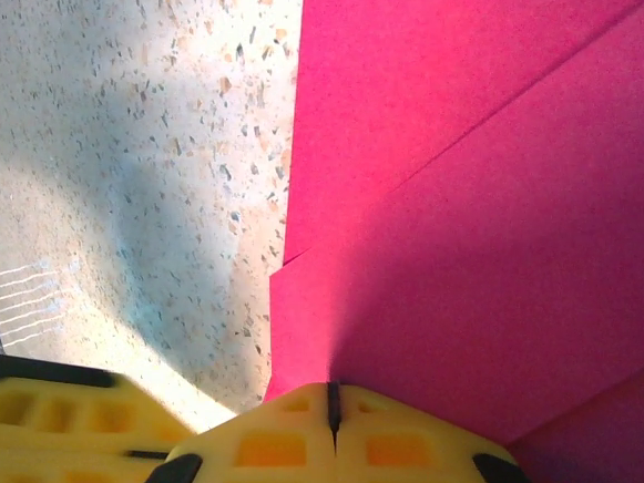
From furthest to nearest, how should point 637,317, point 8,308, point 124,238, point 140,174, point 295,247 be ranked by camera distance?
1. point 8,308
2. point 124,238
3. point 140,174
4. point 295,247
5. point 637,317

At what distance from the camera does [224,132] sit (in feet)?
0.324

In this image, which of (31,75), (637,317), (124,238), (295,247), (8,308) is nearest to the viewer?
(637,317)

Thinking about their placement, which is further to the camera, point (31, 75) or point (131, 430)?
point (31, 75)

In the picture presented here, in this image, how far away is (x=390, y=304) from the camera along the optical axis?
75 millimetres

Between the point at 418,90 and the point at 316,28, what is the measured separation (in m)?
0.022

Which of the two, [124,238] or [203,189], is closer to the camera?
[203,189]

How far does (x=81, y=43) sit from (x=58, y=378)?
10.5 centimetres

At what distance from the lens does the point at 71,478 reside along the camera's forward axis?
3.76 inches

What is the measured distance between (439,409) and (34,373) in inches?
4.12

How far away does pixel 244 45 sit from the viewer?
0.086 m

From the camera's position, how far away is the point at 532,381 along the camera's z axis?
2.36 inches

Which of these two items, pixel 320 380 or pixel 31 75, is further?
pixel 31 75

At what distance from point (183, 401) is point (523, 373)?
0.448 ft

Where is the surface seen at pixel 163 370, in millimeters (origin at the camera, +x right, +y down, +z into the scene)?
(-62, 50, 169)

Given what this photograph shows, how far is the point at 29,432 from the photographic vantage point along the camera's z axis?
0.332 feet

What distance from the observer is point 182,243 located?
128 mm

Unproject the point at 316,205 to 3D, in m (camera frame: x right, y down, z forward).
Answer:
(-0.001, -0.007, 0.081)

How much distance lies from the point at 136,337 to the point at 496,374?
15.7 cm

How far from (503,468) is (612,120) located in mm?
46

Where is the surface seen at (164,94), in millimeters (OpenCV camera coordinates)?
(-41, -38, 114)

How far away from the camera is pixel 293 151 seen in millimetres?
82

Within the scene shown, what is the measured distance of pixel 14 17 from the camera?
0.605ft
